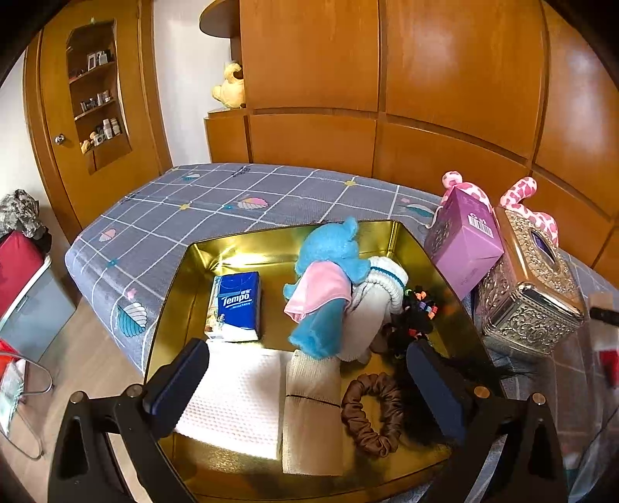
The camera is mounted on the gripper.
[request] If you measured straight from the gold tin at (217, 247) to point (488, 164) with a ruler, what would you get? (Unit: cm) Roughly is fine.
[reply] 57 centimetres.
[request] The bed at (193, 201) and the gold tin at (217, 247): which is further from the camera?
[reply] The bed.
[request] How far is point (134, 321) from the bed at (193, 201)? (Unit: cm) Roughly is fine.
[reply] 33 centimetres.
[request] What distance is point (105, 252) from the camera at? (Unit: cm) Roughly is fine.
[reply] 36 centimetres.
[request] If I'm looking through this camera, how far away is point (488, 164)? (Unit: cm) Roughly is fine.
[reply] 38 centimetres.
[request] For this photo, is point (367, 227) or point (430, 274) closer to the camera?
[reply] Point (430, 274).
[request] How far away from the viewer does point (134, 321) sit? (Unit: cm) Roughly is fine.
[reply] 25 centimetres.
